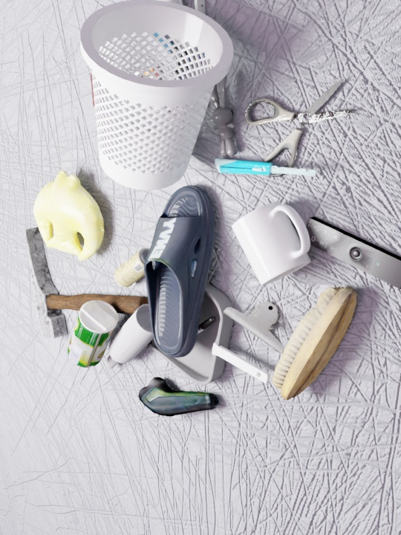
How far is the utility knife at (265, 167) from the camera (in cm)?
92.5
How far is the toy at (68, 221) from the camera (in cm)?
121.8
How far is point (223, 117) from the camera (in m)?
0.944
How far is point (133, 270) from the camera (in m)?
1.127
